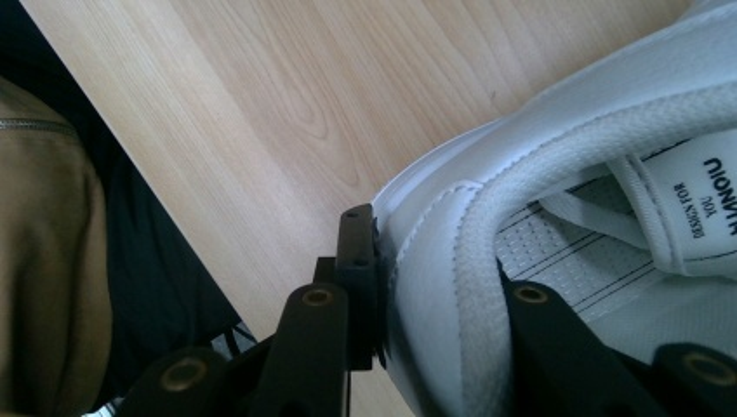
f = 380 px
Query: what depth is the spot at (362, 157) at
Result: I'd estimate 24.3 centimetres.
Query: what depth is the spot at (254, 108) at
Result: I'd estimate 24.4 centimetres.
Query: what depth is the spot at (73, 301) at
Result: I'd estimate 31.8 centimetres.
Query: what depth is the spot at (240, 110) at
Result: I'd estimate 24.4 centimetres.
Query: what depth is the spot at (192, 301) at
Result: I'd estimate 35.3 centimetres.
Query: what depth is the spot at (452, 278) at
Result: I'd estimate 7.1 centimetres.
